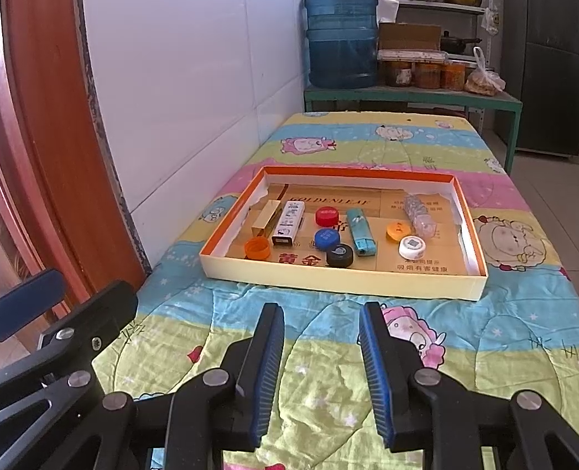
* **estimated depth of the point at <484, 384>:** 23 cm.
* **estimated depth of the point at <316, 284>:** 34 cm.
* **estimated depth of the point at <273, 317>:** 11 cm.
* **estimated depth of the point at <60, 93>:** 24 cm.
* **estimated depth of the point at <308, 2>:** 100 cm.
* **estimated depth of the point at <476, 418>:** 6 cm.
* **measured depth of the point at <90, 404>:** 7 cm.
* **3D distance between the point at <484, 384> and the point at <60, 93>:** 45 cm.
